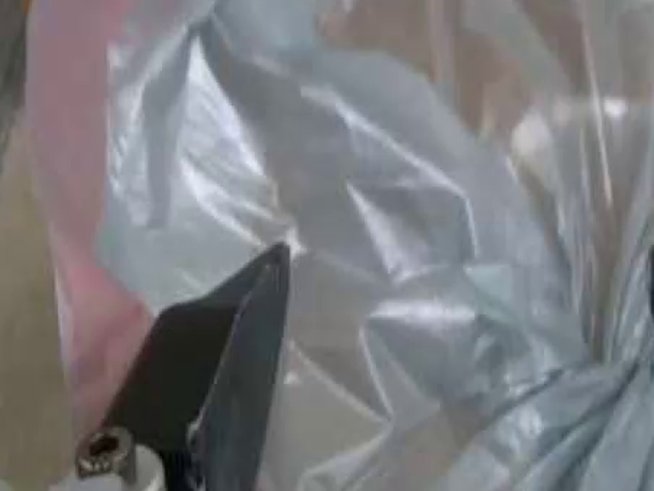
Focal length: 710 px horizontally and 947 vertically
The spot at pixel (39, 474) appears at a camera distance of 41.9 cm.
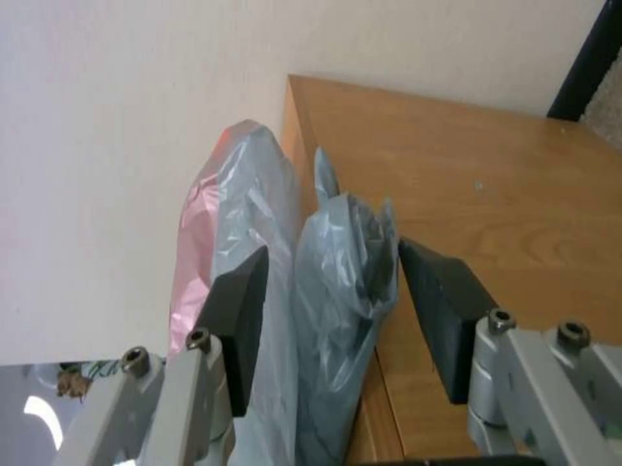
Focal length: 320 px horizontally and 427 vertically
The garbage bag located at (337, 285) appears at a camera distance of 11.9 cm.
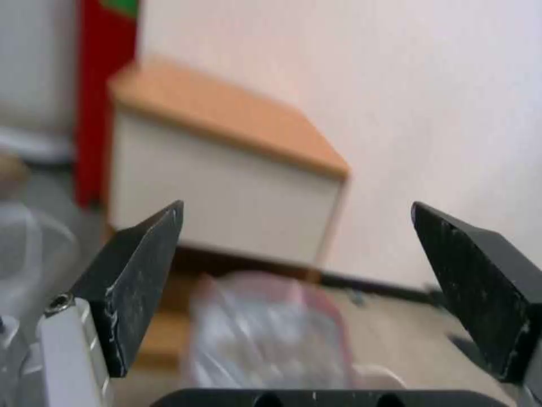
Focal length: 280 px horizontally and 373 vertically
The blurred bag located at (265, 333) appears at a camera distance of 35.0 cm.
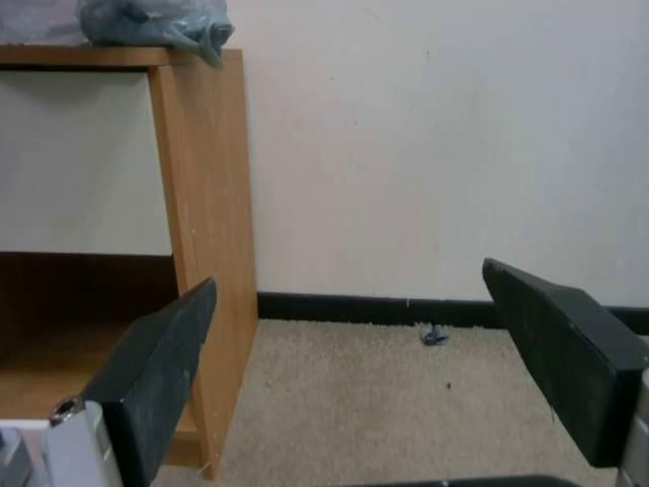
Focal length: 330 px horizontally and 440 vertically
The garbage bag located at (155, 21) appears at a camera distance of 33.0 cm.
